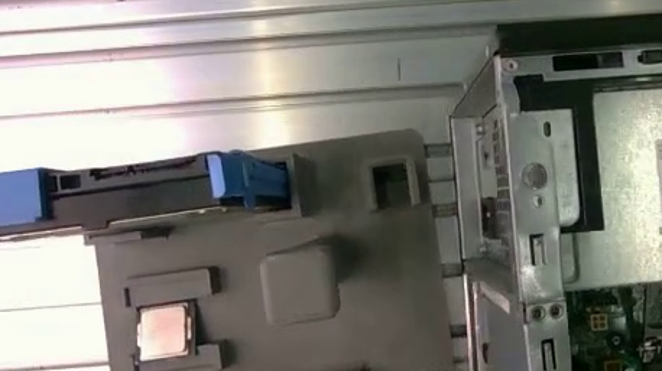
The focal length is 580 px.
What gripper opening do I need for the processor chip at (165, 325), in inches?
1.3 inches.
